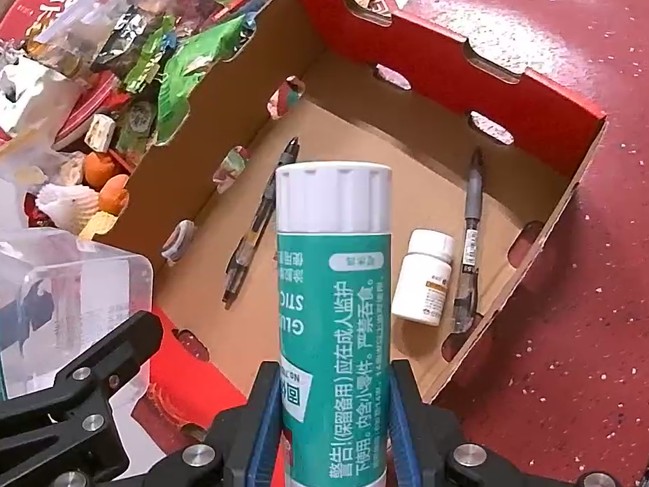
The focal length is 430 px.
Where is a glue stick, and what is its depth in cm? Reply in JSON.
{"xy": [332, 208], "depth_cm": 9.6}
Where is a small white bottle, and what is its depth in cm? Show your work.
Location: (426, 268)
Opposite edges: (414, 321), (436, 231)
Apparent size = √((436 - 414)² + (321 - 231)²) = 93 px
Physical size ≈ 5.8 cm
Depth = focal length × physical size / apparent size = 430 × 5.8 / 93 = 26.8 cm
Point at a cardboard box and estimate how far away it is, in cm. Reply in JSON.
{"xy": [313, 34], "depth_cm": 33.2}
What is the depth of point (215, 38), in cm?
51.7
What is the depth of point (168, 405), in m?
0.238
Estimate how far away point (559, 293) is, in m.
0.264
